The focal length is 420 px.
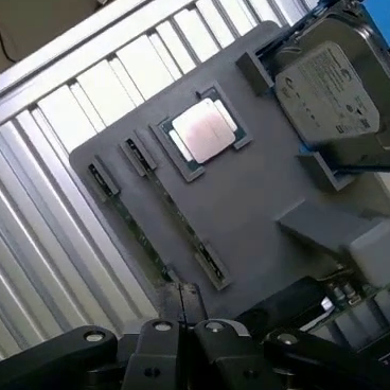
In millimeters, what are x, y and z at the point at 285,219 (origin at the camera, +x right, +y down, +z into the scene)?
(72, 20, 350)

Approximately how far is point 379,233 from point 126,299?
21.3 cm

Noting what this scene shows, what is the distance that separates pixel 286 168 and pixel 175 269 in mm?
126

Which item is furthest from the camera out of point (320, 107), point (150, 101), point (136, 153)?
point (150, 101)

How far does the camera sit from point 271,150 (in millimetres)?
356

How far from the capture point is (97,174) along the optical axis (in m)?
0.320

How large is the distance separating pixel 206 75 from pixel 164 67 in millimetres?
36

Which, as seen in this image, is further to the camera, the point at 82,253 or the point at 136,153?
the point at 82,253

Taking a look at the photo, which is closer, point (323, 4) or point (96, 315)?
point (323, 4)

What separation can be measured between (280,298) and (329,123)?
0.443 feet

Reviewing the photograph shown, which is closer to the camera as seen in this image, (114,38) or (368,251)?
(368,251)

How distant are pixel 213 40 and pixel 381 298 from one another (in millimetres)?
266

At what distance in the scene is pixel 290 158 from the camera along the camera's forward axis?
1.178ft

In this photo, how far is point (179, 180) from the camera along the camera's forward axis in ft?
1.145

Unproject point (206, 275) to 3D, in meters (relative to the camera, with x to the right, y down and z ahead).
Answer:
(0.008, 0.067, 0.358)

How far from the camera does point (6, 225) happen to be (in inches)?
13.45

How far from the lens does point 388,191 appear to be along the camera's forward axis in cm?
37.9

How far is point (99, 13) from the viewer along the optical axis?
1.098 ft

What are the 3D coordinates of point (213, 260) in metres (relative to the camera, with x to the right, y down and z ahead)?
(0.014, 0.051, 0.337)

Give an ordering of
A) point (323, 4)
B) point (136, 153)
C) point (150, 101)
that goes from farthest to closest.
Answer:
point (150, 101) → point (136, 153) → point (323, 4)

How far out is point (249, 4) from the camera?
13.86 inches

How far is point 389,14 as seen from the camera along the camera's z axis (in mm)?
201

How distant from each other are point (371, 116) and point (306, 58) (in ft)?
0.177
